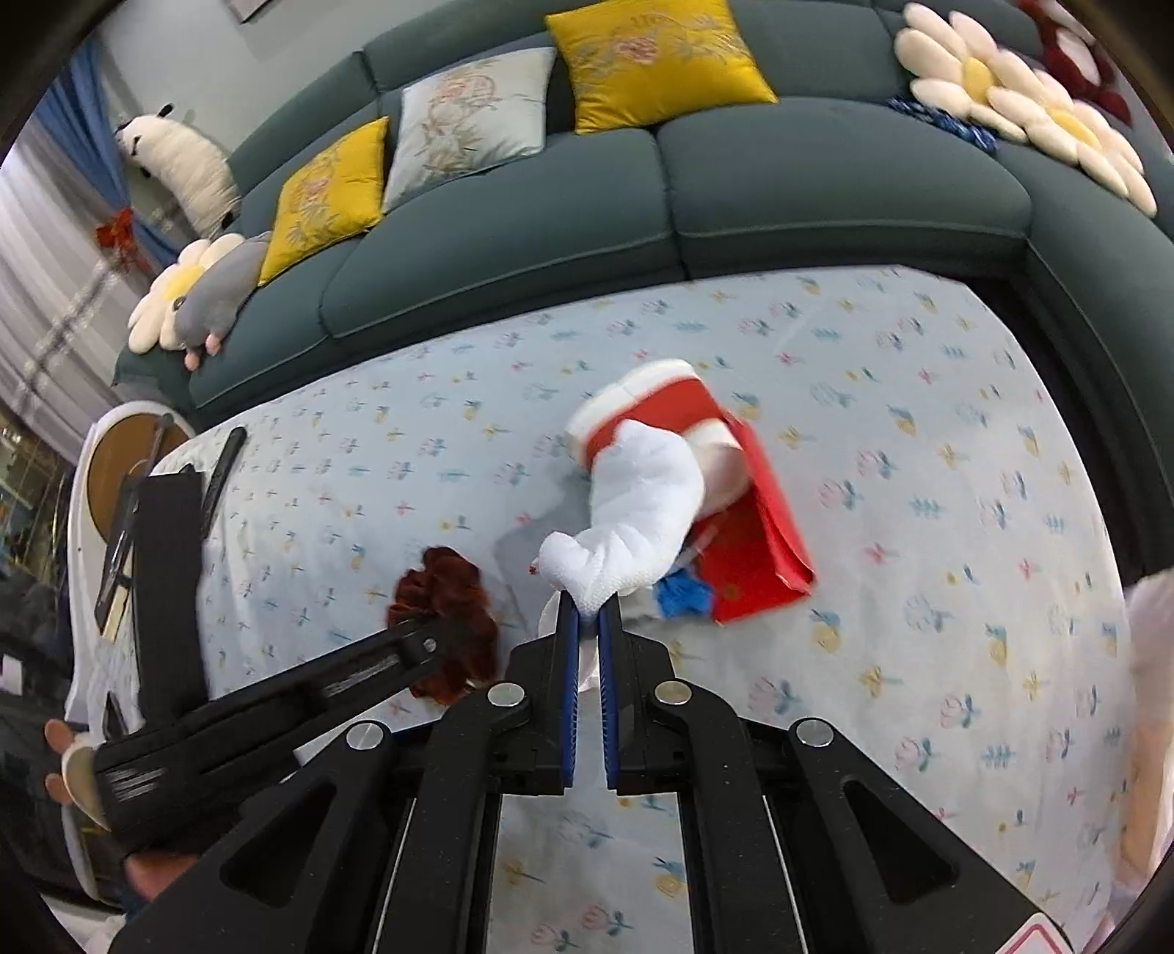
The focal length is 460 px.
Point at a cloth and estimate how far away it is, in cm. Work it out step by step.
Location: (646, 478)
Edges: (590, 499), (678, 553)
Span in pixels = √((678 - 590)² + (553 - 499)²) = 103 px
Actual span ≈ 3.4 cm
Distance = focal length × actual span / span in pixels = 460 × 3.4 / 103 = 15.2 cm
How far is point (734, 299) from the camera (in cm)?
30.7
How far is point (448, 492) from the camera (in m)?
0.29
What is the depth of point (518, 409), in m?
0.31
